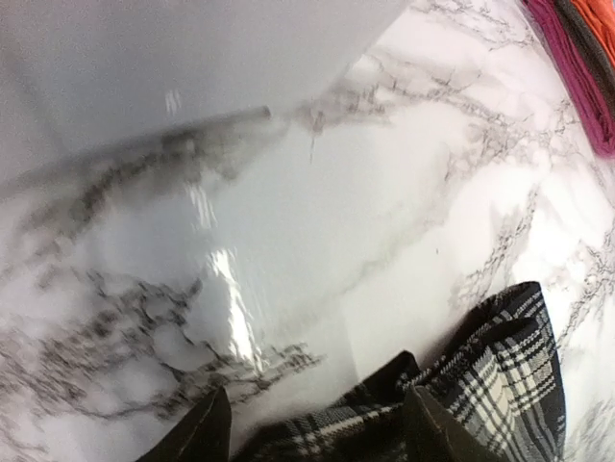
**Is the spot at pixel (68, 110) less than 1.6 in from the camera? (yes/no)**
No.

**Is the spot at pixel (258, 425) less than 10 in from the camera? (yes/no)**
Yes.

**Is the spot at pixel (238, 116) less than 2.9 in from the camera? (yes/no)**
No.

